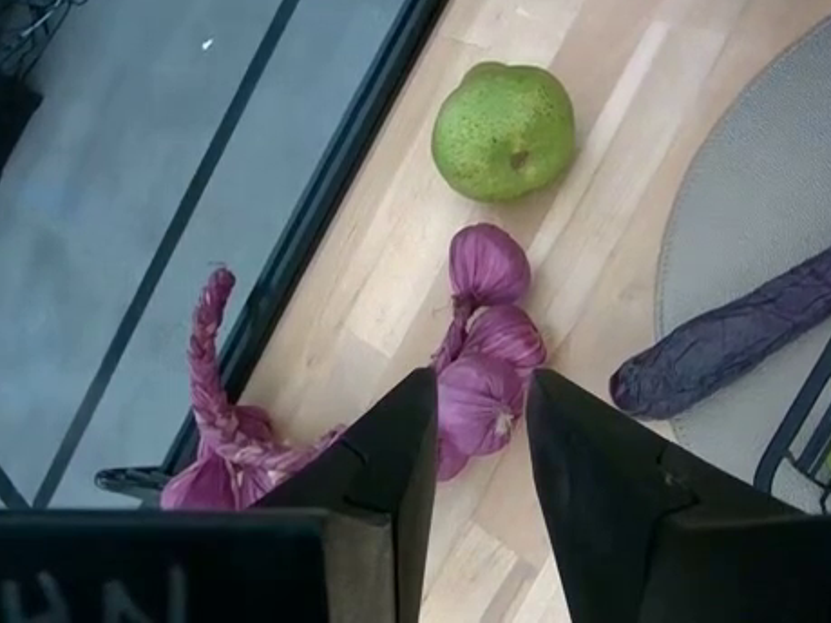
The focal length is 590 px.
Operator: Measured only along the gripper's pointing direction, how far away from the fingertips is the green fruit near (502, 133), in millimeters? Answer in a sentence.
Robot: The green fruit near (502, 133) lies ahead of the gripper tips, along the gripper axis, by 227 mm.
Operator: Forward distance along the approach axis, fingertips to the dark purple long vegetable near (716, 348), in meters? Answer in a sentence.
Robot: Only counting the approach direction, the dark purple long vegetable near (716, 348) is forward of the fingertip plane by 0.151 m.
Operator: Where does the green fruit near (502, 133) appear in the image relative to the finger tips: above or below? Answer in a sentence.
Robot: The green fruit near (502, 133) appears above the finger tips in the image.
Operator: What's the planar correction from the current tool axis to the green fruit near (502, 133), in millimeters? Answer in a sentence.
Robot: The in-plane displacement from the gripper axis to the green fruit near (502, 133) amounts to 30 mm to the right and 34 mm up.
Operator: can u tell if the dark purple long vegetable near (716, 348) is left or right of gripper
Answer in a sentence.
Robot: The dark purple long vegetable near (716, 348) lies to the gripper's right.
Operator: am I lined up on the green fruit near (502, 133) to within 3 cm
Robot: no
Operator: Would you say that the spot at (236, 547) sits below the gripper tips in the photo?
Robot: Yes.
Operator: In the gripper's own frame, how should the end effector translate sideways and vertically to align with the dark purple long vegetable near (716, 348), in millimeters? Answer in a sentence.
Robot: The sideways and vertical offset from the gripper's axis to the dark purple long vegetable near (716, 348) is 124 mm to the right and 57 mm down.
